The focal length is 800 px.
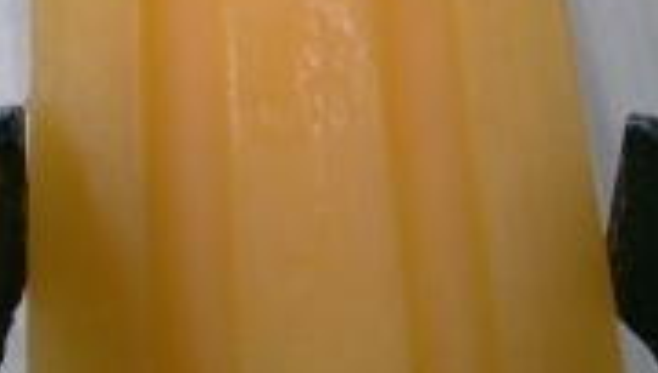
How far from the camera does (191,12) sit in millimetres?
100

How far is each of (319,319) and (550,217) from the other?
3.1 cm

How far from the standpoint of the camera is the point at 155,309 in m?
0.097

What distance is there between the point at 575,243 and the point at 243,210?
0.133 feet

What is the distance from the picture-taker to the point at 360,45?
0.100 metres

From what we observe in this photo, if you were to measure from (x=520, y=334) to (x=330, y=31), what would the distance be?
4.3 cm

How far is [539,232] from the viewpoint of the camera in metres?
0.100

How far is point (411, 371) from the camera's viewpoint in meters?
0.097

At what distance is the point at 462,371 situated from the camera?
0.098 meters

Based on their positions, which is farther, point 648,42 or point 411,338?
point 648,42

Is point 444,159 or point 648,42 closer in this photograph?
point 444,159

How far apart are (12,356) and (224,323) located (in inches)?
3.99

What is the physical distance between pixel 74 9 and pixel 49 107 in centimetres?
1.3

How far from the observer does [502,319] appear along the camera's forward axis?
99mm

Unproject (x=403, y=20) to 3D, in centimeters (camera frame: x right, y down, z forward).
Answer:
(0.9, -2.1, 10.1)

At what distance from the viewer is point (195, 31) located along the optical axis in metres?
0.099

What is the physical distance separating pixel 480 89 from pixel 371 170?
0.056ft

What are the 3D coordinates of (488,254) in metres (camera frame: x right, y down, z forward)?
(0.019, 0.008, 0.099)

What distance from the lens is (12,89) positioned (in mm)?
182

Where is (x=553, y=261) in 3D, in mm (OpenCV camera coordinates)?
(27, 9, 100)
